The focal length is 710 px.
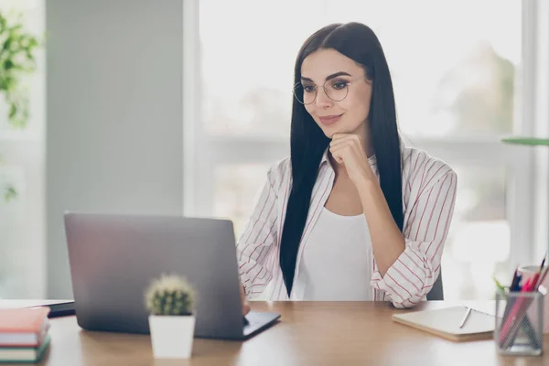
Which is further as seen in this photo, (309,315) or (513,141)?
(309,315)

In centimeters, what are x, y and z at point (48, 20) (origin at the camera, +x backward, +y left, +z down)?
(-307, 98, -70)

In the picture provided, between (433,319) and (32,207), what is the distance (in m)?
2.28

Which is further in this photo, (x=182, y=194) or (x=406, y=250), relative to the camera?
(x=182, y=194)

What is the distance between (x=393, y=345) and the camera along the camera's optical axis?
1315 mm

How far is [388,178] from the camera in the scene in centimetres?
200

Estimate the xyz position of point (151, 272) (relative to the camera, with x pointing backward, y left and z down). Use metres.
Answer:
(-1.33, 0.23, 0.17)

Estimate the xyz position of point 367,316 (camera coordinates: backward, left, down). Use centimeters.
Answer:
(-156, -20, 29)

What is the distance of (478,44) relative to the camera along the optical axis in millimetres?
3369

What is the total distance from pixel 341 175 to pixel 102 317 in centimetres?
98

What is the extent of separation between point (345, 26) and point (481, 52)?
62.3 inches

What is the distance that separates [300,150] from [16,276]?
1.75 metres

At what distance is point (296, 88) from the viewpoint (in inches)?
81.4

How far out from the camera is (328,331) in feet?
4.62

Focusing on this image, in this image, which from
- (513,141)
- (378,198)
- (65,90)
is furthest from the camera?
(65,90)

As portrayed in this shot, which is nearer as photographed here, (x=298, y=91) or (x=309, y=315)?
(x=309, y=315)

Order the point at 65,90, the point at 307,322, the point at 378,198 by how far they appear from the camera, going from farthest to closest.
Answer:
the point at 65,90 > the point at 378,198 > the point at 307,322

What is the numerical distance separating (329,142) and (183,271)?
0.96m

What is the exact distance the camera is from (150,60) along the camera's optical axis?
3.12m

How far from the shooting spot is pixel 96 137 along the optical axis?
3.12m

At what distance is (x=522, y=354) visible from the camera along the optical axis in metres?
1.26

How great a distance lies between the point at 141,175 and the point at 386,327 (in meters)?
1.91

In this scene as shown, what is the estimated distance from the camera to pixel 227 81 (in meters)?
3.27
